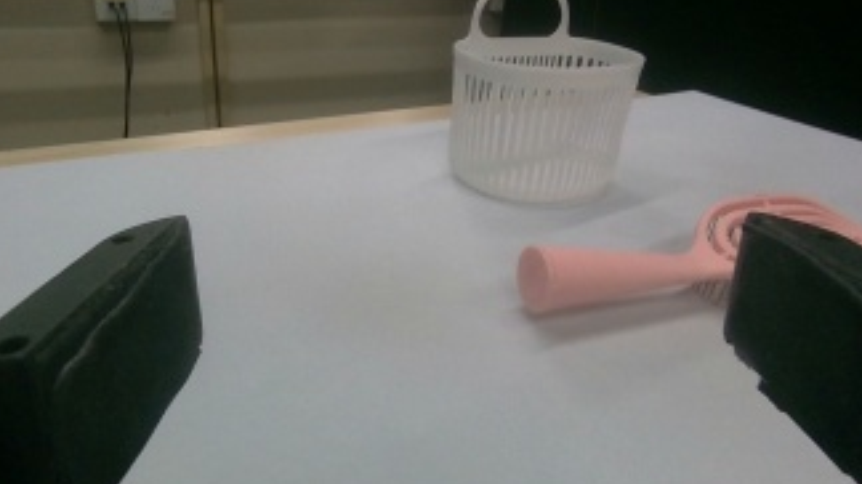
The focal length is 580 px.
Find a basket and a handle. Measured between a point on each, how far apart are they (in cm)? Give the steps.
Basket: pixel (544, 89), depth ≈ 34.8 cm
Handle: pixel (570, 277), depth ≈ 25.9 cm
Difference in the image plane ≈ 10.3 cm
Depth difference = 34.8 - 25.9 = 8.9 cm
Total distance = √(difference in the image plane² + depth difference²) = √(10.3² + 8.9²) = 13.6 cm
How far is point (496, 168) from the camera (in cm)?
38.5
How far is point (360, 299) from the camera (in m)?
0.28
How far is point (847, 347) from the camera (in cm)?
7.0
